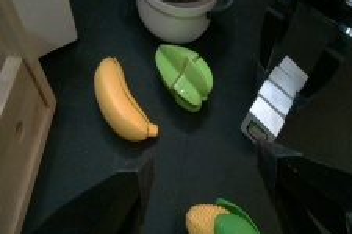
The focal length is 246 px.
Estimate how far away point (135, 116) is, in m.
0.269
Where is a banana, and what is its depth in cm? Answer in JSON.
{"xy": [121, 98], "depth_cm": 26.7}
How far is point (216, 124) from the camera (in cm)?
31.5
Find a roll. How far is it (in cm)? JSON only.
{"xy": [283, 92], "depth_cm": 29.4}
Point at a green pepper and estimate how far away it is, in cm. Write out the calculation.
Pixel: (188, 75)
Endpoints: (166, 86), (204, 62)
Apparent span = √((204 - 166)² + (86 - 62)²) = 45 px
Physical span ≈ 5.1 cm
Distance from the camera = focal length · physical span / apparent span = 246 · 5.1 / 45 = 27.9 cm
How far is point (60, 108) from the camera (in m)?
0.285
